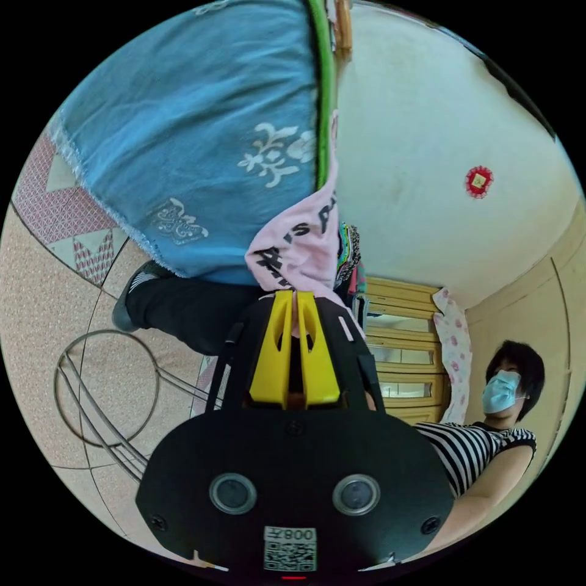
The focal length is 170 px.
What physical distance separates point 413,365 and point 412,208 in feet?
5.767

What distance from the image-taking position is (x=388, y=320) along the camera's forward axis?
1.962 meters

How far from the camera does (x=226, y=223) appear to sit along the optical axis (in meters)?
0.211

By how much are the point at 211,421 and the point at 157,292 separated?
0.395 m

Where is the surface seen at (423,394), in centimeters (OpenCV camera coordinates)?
(159.7, 120.8, 159.9)

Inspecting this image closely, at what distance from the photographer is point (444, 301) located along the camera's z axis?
76.11 inches

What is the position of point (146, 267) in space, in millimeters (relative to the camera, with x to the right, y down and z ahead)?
(-414, -84, 365)

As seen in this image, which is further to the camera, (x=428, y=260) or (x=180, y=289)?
(x=428, y=260)

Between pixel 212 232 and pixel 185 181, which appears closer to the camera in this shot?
pixel 185 181

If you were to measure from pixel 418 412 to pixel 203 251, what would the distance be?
255.7 cm

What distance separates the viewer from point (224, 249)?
10.44 inches

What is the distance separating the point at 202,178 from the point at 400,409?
7.956 ft

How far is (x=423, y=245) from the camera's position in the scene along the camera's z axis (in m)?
1.448

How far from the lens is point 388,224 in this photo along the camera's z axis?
135.6 centimetres

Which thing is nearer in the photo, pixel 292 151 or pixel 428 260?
pixel 292 151

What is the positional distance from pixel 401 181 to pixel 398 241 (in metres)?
0.692

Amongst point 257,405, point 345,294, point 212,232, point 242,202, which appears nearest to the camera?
point 257,405

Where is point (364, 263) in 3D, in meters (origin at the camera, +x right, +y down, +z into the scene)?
(0.834, -0.422, 1.970)

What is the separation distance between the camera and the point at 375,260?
1882 millimetres

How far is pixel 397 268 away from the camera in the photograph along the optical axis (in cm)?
193.1

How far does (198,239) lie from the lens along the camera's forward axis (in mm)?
246

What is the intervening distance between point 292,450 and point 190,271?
1.278ft

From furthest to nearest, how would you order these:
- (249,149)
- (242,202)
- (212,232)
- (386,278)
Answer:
(386,278)
(212,232)
(242,202)
(249,149)
